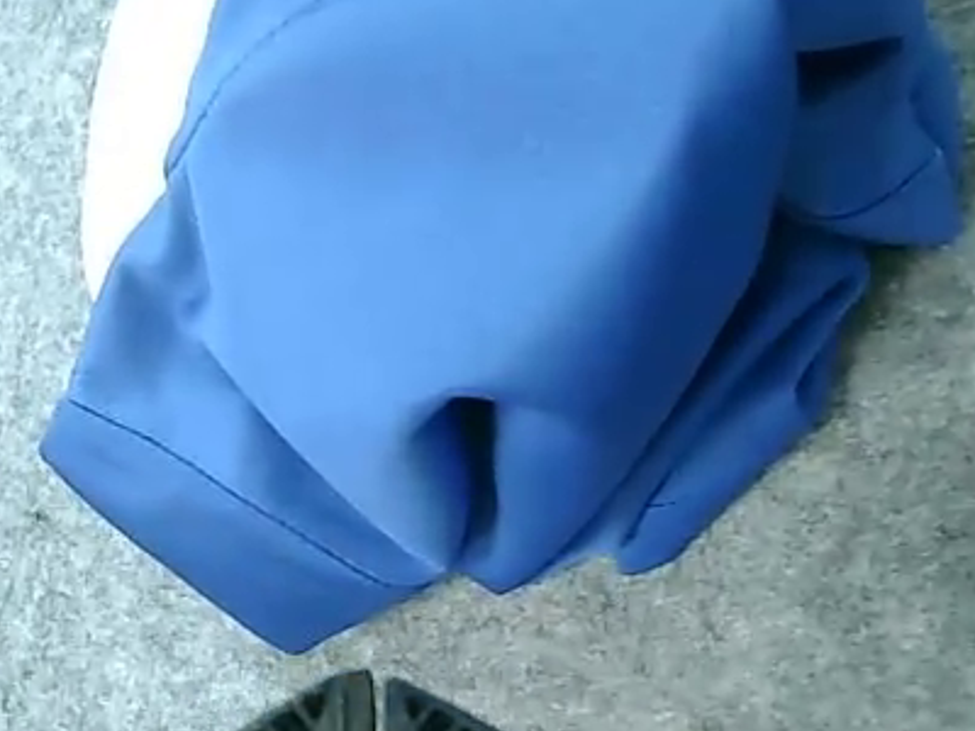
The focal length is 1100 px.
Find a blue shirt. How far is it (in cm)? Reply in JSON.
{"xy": [493, 249], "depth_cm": 15.0}
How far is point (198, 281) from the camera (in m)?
0.210
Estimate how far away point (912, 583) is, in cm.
21.9
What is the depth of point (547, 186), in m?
0.144
